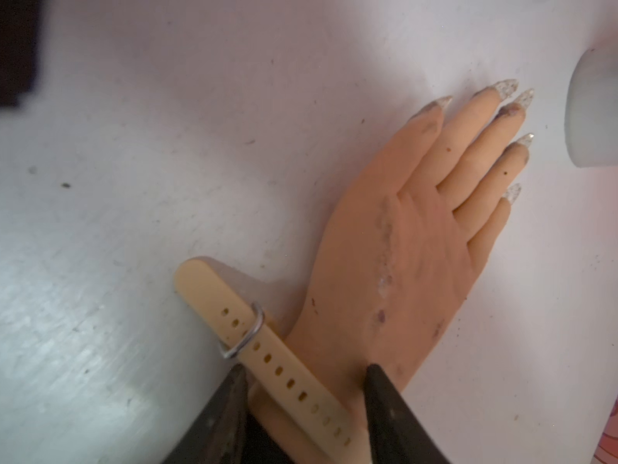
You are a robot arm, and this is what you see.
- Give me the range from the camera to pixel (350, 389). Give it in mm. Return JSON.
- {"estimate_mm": 91}
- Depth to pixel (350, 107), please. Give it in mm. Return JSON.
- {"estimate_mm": 121}
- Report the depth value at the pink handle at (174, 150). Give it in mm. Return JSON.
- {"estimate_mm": null}
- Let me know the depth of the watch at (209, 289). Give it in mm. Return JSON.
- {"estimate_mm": 94}
